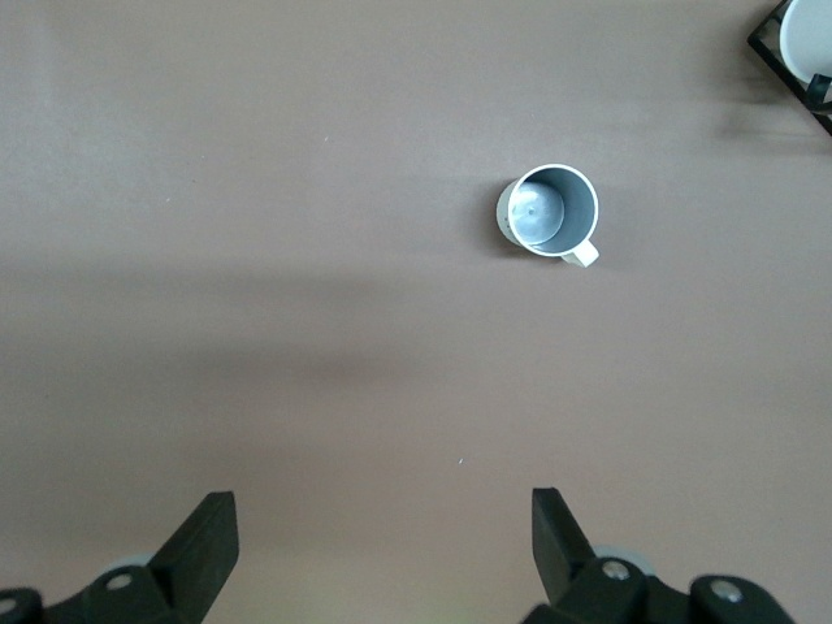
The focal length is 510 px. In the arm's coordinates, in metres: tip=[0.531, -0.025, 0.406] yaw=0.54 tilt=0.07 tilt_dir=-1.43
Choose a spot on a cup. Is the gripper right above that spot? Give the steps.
Cup: pixel (547, 208)
Spot straight below the gripper: (415, 303)
Offset right in the picture: about 0.144 m
Offset up in the picture: about 0.102 m
Picture right, in the arm's axes = (cos(yaw), sin(yaw)) = (cos(0.54), sin(0.54)) = (0.858, 0.514)
Picture up, in the arm's axes = (-sin(yaw), cos(yaw)) = (-0.514, 0.858)
Move = offset right * picture right + offset up * picture up = 0.144 * (0.858, 0.514) + 0.102 * (-0.514, 0.858) = (0.071, 0.162) m
Goal = tip + move = (0.531, -0.025) + (0.071, 0.162) = (0.602, 0.137) m
Length of the move = sqrt(0.071^2 + 0.162^2) = 0.177 m
Lined up (within 0.02 m)? 0.177 >= 0.02, so no
